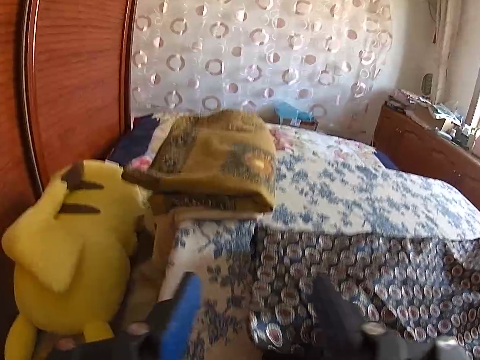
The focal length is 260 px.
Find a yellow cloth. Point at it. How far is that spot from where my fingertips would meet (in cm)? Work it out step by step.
Where the fingertips would meet: pixel (257, 279), depth ≈ 13.1 cm
Yellow cloth: pixel (216, 161), depth ≈ 32.9 cm
Ahead = object depth - fingertip depth = 32.9 - 13.1 = 19.8 cm
Right of the fingertips ≈ -5.3 cm
Down from the fingertips ≈ -10.0 cm
Distance = sqrt(ahead^2 + right^2 + down^2) = sqrt(19.8^2 + (-5.3)^2 + (-10.0)^2) = 22.8 cm
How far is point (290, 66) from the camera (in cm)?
187.7
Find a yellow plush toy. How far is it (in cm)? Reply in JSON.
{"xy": [72, 245], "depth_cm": 30.9}
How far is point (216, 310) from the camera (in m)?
0.206
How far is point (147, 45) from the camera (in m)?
1.608
